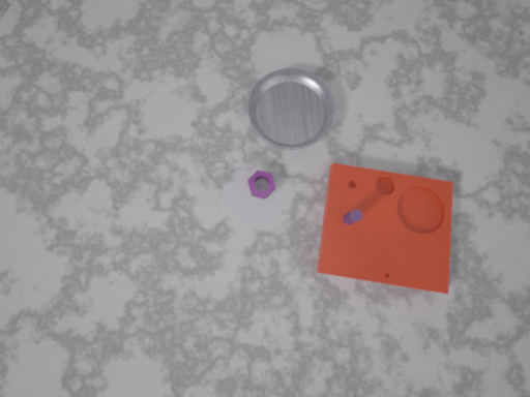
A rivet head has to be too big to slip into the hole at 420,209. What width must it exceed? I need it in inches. approximately 1.9 inches
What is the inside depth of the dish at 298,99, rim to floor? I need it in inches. approximately 0.4 inches
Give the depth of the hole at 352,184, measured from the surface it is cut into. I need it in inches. approximately 0.2 inches
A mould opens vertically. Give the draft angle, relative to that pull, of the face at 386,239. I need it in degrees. approximately 90 degrees
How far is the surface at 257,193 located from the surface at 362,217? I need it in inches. approximately 4.3 inches
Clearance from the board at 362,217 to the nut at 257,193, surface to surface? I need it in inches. approximately 2.2 inches
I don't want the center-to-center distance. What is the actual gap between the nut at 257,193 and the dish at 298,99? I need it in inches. approximately 1.2 inches
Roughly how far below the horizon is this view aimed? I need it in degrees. approximately 79 degrees
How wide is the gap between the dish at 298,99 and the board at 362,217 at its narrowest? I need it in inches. approximately 1.1 inches
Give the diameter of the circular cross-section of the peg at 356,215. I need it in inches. approximately 0.5 inches
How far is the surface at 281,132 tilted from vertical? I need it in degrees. approximately 90 degrees
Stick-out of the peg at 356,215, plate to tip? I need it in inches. approximately 1.0 inches
